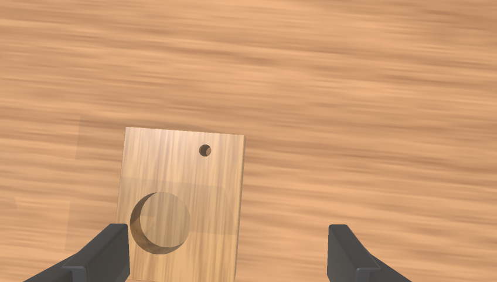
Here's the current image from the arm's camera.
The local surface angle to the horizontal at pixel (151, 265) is 0°.
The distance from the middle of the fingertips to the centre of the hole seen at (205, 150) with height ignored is 5 centimeters.
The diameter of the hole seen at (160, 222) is 4 centimeters.
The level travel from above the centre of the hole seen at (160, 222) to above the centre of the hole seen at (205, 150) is 5 centimeters.
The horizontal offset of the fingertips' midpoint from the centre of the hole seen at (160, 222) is 4 centimeters.
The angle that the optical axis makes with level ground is 85°.
